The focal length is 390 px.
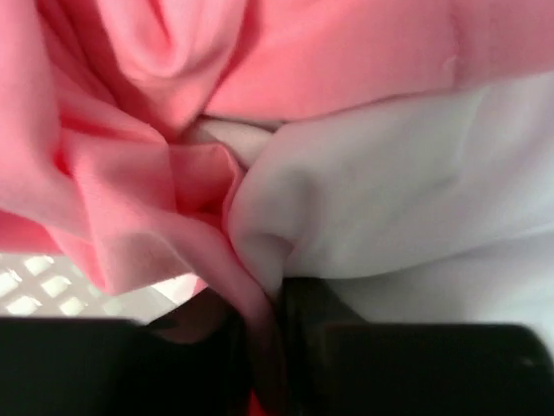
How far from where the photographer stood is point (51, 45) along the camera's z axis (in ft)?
0.295

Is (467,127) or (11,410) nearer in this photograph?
(11,410)

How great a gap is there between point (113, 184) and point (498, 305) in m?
0.115

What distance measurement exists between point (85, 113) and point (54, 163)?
1.4 centimetres

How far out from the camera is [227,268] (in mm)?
92

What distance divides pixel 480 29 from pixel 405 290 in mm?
72

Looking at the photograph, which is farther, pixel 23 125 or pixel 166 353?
pixel 23 125

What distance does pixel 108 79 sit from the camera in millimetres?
97

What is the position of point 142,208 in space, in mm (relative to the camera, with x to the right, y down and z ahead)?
(-31, 0, 90)

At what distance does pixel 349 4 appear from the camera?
0.083 meters

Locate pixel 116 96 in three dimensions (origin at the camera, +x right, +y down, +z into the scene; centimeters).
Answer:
(-4.1, -2.8, 9.9)

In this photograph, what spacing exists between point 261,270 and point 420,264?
0.049 m

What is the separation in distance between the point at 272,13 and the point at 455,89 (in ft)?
0.147

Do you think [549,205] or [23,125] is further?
[549,205]

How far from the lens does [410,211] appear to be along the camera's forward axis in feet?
0.332

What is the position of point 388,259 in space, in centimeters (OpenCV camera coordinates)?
(3.1, 1.4, 10.7)

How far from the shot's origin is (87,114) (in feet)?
0.301

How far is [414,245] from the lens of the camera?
106mm

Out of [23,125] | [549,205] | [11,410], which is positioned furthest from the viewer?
[549,205]

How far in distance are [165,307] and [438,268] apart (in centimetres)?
11.9

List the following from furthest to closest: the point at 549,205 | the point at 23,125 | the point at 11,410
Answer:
1. the point at 549,205
2. the point at 23,125
3. the point at 11,410

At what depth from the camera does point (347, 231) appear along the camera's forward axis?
0.100 meters

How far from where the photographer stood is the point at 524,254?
115 millimetres
